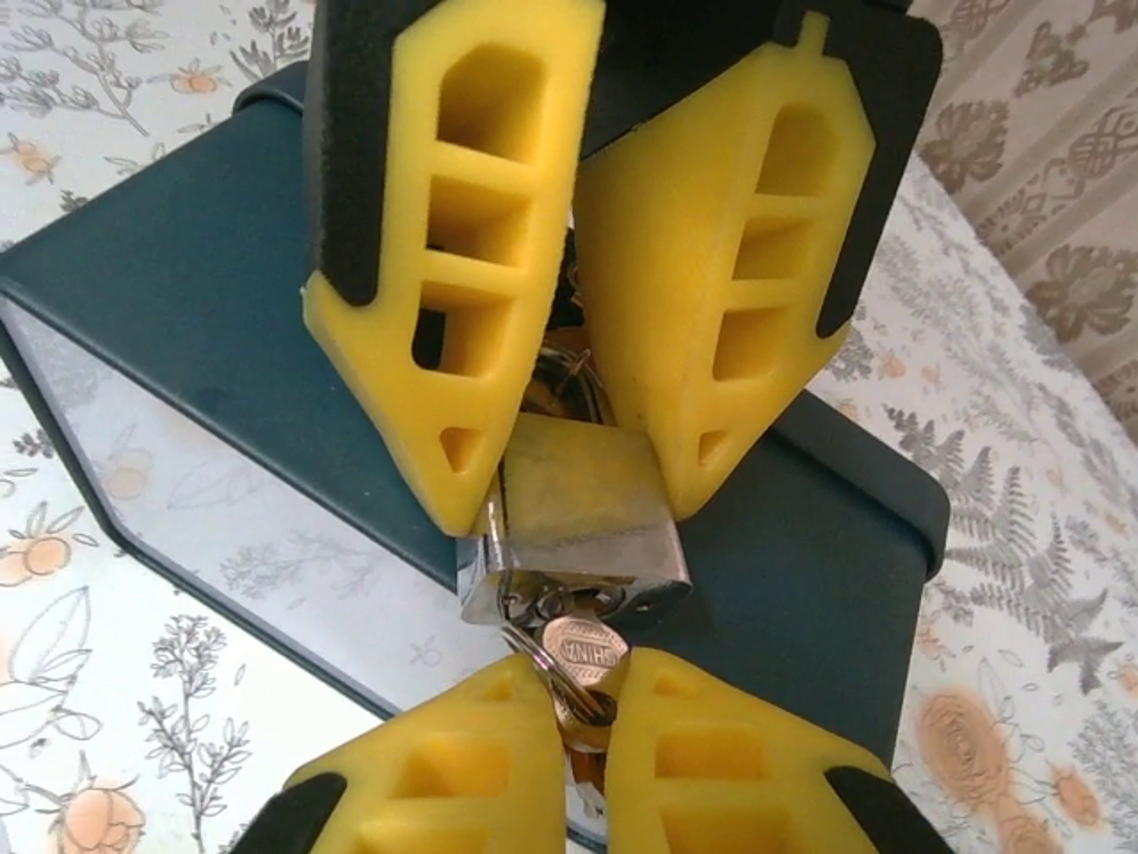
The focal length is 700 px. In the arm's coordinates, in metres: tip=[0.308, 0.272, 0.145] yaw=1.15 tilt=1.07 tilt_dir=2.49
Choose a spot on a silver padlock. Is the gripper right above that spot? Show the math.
Silver padlock: at (575, 532)
Where the gripper would land: (583, 691)
Gap right in the picture ≈ -0.006 m
Gap up in the picture ≈ 0.016 m
Picture right, in the arm's axes = (cos(yaw), sin(yaw)) = (cos(1.15), sin(1.15)) = (0.408, 0.913)
Picture up, in the arm's axes = (-sin(yaw), cos(yaw)) = (-0.913, 0.408)
Move = gap right × picture right + gap up × picture up = -0.006 × (0.408, 0.913) + 0.016 × (-0.913, 0.408) = (-0.017, 0.001) m
Target = tip + move = (0.308, 0.272) + (-0.017, 0.001) = (0.291, 0.273) m
Length of the move = √((-0.017)² + 0.001²) = 0.017 m
Lined up (within 0.02 m)? 0.017 < 0.02, so yes
